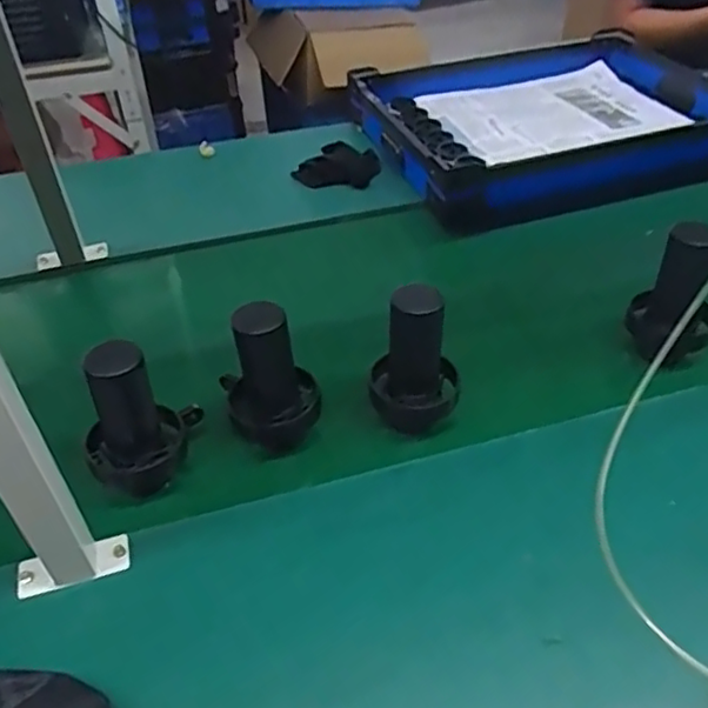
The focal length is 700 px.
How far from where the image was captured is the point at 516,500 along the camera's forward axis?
0.695 m

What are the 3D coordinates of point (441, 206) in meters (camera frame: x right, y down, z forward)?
(0.138, -0.233, 1.109)

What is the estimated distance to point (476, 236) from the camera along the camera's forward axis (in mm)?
1095

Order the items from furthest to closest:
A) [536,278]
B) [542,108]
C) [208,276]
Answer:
[542,108]
[208,276]
[536,278]

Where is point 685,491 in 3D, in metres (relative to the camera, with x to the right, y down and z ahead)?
(0.340, 0.141, 0.721)

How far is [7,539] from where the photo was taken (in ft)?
2.311

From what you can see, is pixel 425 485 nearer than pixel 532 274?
Yes

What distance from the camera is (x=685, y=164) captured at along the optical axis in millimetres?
1236

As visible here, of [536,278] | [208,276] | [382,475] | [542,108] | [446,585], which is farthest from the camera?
[542,108]

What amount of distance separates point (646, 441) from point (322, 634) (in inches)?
15.87

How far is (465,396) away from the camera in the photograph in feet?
3.102

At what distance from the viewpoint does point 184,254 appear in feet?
3.642

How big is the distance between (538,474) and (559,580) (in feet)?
0.353

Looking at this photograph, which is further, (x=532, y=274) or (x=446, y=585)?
(x=532, y=274)

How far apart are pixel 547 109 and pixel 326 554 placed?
1.100 meters

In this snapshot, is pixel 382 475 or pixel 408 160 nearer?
pixel 382 475

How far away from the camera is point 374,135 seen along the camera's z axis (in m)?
1.304

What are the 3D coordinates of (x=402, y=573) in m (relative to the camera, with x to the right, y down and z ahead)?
(0.046, 0.209, 0.668)

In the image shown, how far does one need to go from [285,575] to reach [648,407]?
1.470 feet

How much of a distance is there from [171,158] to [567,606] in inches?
42.11

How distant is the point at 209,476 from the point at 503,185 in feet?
2.192

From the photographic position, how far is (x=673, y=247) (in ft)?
2.688

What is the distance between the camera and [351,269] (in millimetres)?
1174
